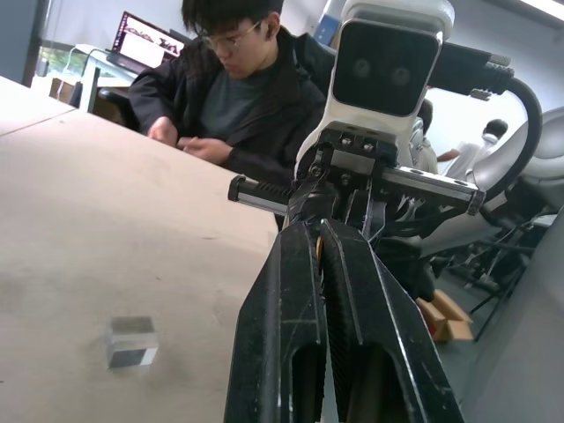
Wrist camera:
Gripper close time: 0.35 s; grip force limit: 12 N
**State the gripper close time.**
0.35 s

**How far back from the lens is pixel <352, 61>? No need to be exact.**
Around 159 millimetres.

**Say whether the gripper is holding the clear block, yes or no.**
No, the clear block is resting on the table.

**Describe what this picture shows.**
A black robotic gripper points over a pale table holding a small clear block, while a person in glasses and a dark jacket sits at the far side.

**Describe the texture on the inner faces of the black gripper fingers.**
The inner faces have fine ridges.

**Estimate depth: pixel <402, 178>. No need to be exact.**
Around 165 millimetres.

